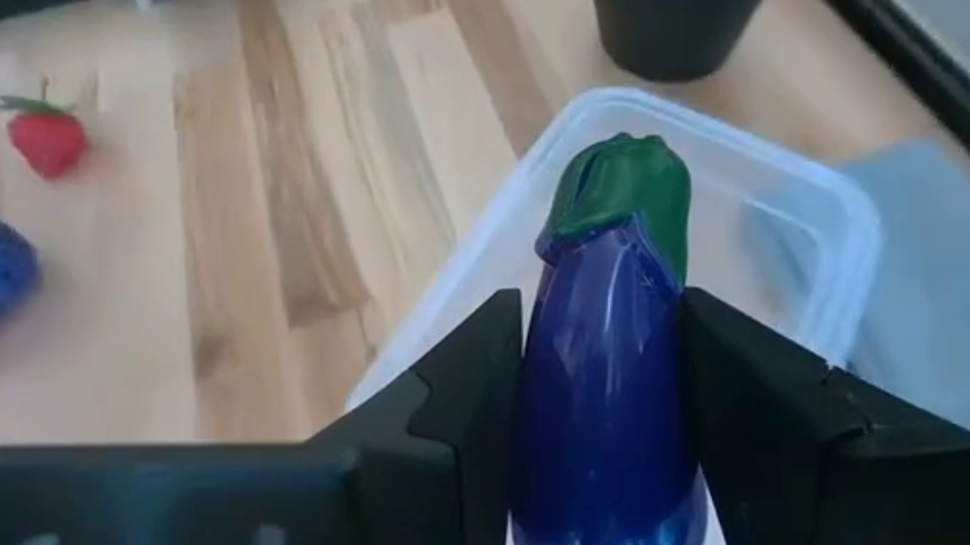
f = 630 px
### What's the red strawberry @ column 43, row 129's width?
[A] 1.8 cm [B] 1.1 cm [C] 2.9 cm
C

